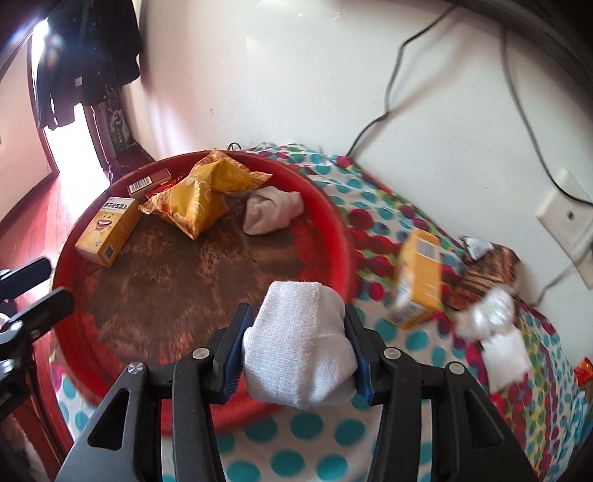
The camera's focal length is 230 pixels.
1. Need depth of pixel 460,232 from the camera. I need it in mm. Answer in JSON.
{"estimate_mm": 275}
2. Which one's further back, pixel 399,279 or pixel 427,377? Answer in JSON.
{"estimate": "pixel 399,279"}
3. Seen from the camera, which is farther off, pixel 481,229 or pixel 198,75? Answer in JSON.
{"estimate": "pixel 198,75"}
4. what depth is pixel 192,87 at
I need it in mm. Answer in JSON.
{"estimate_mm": 522}
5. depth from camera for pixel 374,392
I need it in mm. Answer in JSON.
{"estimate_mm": 62}
